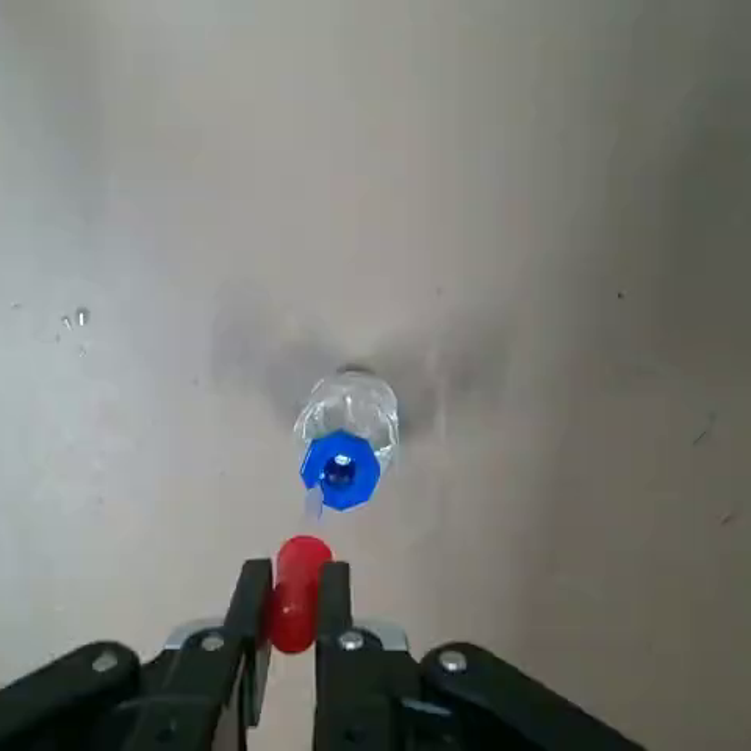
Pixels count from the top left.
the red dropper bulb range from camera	144 millimeters
